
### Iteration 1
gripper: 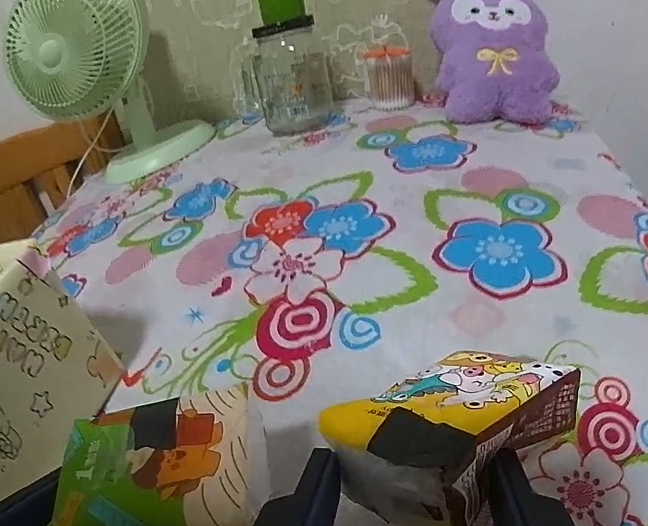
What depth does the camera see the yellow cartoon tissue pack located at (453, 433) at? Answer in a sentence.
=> I'd say 9.4 cm.
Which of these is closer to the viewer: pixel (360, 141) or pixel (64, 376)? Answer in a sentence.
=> Pixel (64, 376) is nearer the lens.

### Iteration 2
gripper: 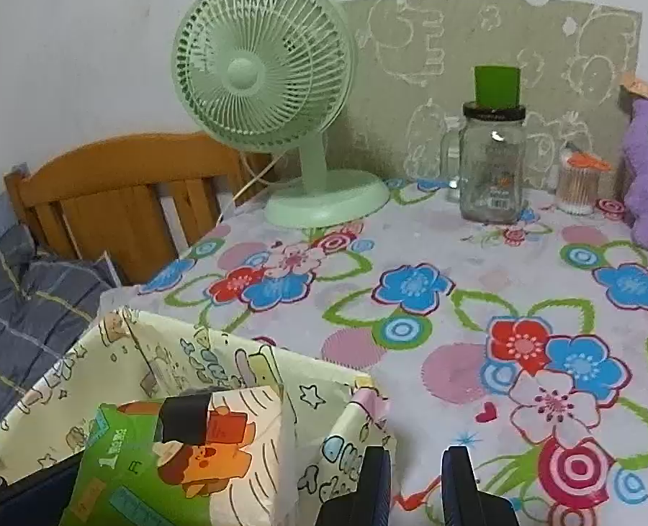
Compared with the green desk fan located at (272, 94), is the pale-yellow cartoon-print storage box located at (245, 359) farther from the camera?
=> no
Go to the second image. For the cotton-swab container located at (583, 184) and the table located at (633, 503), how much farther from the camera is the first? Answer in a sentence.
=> The cotton-swab container located at (583, 184) sits 30.0 cm further back.
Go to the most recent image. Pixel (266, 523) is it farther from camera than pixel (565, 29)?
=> no
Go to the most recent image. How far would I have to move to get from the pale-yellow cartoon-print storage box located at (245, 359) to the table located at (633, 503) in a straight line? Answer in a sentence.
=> It's about 23.6 cm.
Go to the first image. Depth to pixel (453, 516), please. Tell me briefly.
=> Around 8.3 cm.
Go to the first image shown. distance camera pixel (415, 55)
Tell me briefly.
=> About 56.2 cm from the camera.
